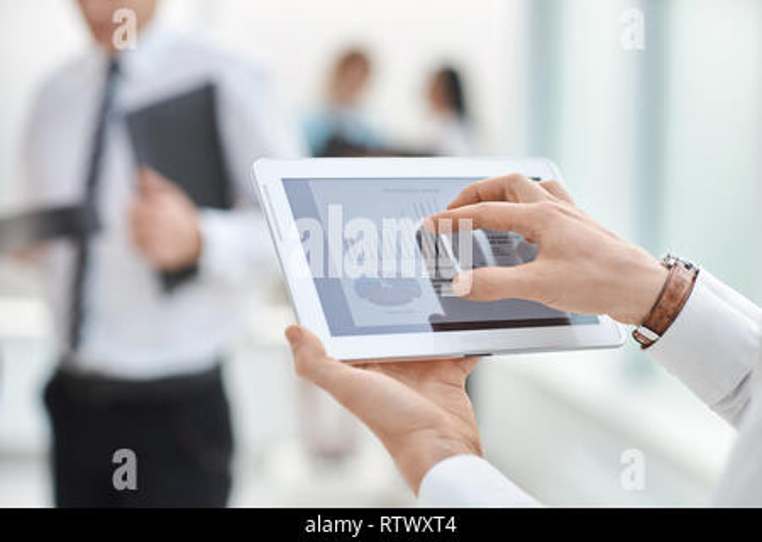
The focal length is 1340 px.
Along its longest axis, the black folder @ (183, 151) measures 33 centimeters.
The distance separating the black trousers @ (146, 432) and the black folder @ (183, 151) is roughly 53 centimeters.
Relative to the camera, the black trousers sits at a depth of 249 centimeters.
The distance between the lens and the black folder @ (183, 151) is 247 centimeters.
